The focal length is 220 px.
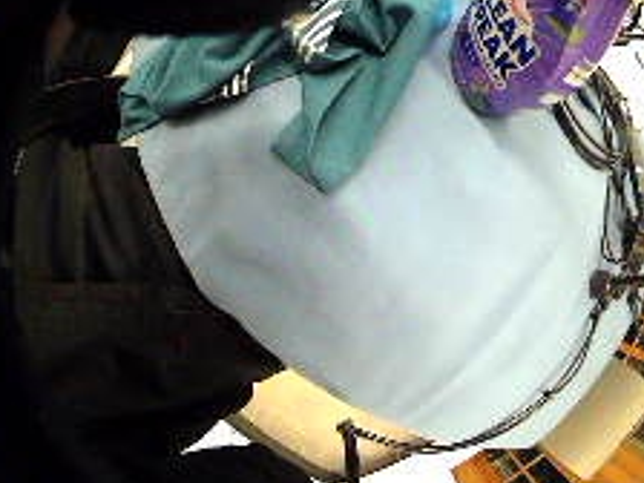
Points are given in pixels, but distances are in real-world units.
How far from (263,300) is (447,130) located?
7.05 inches

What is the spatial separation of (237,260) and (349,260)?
7.8 cm

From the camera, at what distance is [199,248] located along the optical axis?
155 mm

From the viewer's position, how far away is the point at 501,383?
0.413 ft

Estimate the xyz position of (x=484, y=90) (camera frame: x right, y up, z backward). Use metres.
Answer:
(0.106, 0.108, -0.101)

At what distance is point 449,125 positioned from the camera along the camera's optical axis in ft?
0.416

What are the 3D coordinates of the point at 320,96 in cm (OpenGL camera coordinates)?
(-0.6, 9.7, -13.0)

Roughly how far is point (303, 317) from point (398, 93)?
6.68 inches

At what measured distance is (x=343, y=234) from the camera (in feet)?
0.461

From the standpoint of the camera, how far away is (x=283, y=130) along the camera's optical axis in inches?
5.49

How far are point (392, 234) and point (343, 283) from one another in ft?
0.150

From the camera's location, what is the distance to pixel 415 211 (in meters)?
0.133

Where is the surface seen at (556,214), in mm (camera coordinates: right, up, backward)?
(195, 22, -113)

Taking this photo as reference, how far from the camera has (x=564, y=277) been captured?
0.371 feet

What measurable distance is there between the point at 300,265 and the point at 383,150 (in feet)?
0.313

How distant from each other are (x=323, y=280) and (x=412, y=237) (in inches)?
2.59

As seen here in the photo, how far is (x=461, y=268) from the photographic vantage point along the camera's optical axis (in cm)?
12.9

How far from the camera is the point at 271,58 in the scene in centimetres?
13.1
